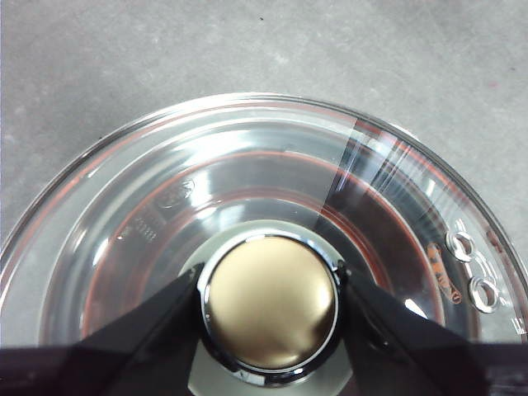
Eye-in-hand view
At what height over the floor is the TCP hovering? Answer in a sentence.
The tips are 0.221 meters up.
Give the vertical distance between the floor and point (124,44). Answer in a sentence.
It's 0.000 meters up.
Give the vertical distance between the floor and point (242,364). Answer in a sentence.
Its height is 0.247 meters.
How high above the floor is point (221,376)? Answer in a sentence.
It's 0.229 meters up.
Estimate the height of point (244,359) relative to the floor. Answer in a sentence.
It's 0.247 meters up.
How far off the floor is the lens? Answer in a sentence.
It's 0.355 meters up.
